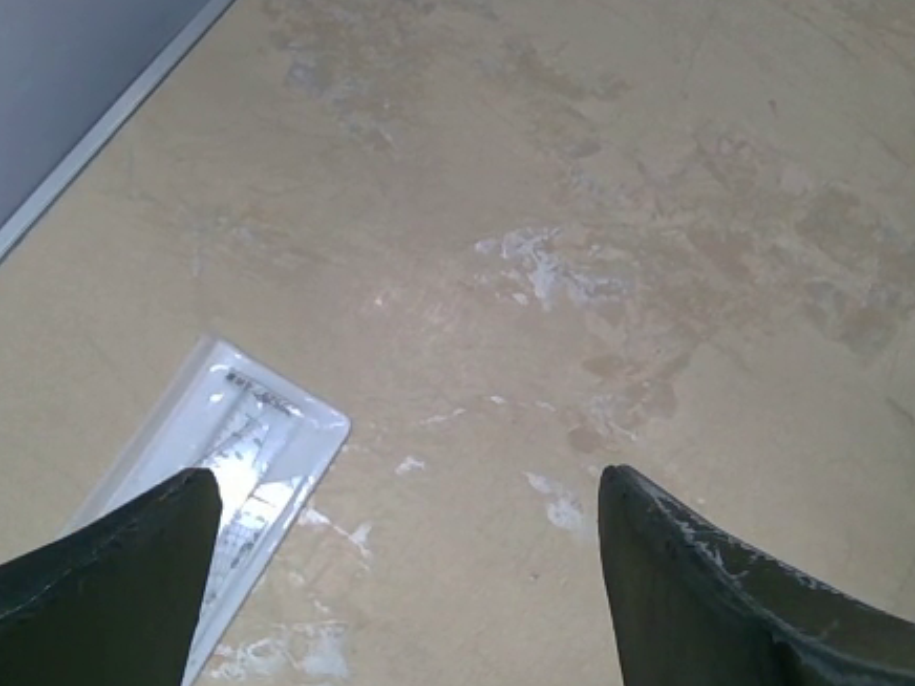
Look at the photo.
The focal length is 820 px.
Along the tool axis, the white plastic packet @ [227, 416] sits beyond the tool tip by 5.7 inches.
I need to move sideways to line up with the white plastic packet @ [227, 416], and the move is 3.6 inches to the left.
